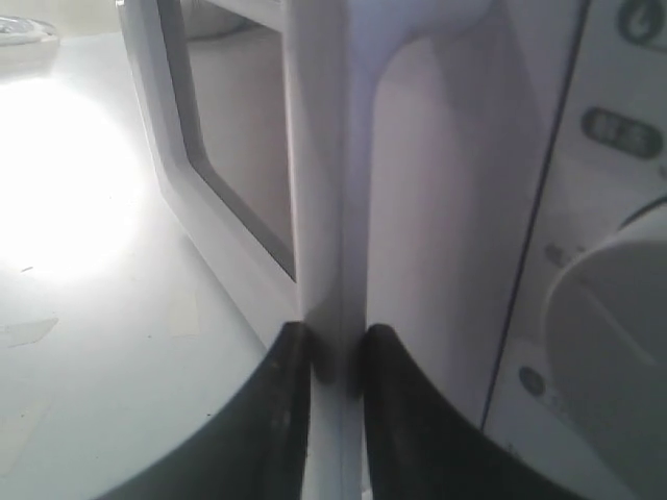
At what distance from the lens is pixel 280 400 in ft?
0.274

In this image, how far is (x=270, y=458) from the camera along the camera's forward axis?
0.068 metres

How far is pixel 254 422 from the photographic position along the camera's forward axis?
77 mm

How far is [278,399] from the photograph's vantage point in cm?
8.4

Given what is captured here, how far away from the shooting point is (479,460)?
6.8 cm

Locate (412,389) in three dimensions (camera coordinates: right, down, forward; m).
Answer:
(0.014, 0.027, 0.088)

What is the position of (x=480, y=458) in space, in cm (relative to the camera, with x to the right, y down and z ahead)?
(2.0, 3.0, 6.9)

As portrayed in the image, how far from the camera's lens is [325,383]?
0.383 feet

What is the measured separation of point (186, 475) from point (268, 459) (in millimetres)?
10

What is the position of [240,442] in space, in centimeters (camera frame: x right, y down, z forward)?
(-1.3, 2.9, 7.1)

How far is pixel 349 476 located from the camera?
0.127 meters

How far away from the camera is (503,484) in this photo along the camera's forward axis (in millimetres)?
62

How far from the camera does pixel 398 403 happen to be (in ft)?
0.276
